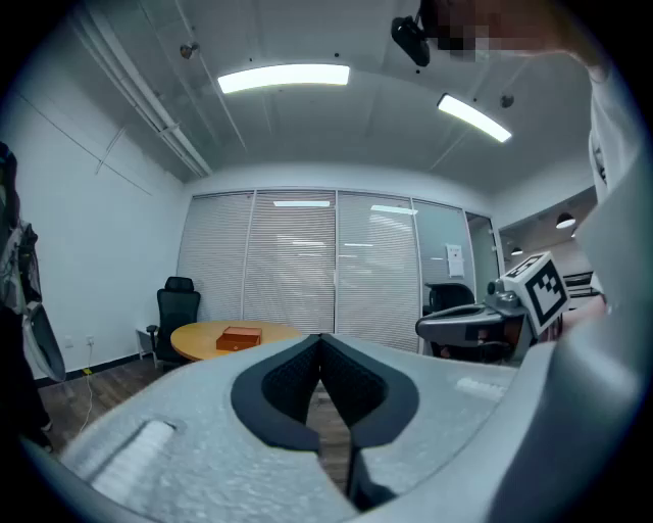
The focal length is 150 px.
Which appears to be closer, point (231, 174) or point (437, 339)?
point (437, 339)

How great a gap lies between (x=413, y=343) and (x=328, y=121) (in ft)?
11.685

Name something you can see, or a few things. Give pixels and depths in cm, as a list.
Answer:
- box (238, 336): 85.5 cm

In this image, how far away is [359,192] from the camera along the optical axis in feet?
6.481

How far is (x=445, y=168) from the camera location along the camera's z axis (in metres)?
2.196

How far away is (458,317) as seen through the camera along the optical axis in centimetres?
15.0

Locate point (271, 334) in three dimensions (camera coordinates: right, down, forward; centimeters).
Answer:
(-42.5, 59.8, 112.0)

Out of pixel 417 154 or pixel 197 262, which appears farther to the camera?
pixel 417 154

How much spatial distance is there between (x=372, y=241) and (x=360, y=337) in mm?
1174

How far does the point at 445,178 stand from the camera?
215.3 centimetres

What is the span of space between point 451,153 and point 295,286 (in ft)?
12.641

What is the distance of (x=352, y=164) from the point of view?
6.728ft

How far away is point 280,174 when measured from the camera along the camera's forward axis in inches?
77.14

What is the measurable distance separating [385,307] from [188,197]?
324.3 centimetres

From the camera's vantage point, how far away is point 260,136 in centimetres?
205.1

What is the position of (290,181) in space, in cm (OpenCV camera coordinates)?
(-47.9, -107.2, 194.8)

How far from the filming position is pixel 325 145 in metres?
2.080

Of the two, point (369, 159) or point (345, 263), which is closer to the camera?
point (345, 263)
